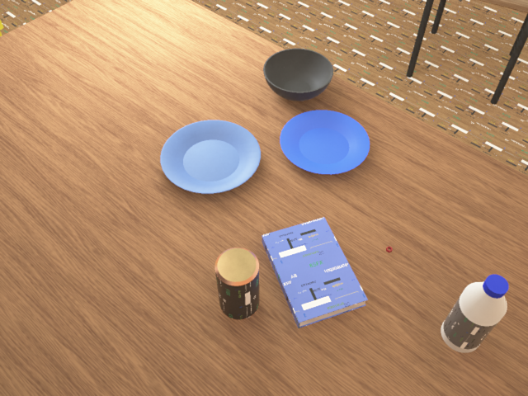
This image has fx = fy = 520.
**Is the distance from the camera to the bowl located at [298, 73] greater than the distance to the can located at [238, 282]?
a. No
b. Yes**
b. Yes

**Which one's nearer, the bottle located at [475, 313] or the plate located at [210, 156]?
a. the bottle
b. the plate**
a. the bottle

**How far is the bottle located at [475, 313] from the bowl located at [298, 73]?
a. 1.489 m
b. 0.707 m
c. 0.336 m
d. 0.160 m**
b. 0.707 m

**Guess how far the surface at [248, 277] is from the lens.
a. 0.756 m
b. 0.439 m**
a. 0.756 m

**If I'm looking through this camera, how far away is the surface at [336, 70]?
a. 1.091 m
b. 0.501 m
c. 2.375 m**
c. 2.375 m

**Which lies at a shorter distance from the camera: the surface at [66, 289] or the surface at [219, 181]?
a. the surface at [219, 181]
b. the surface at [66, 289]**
b. the surface at [66, 289]

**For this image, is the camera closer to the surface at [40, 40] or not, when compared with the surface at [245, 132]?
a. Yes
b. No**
b. No

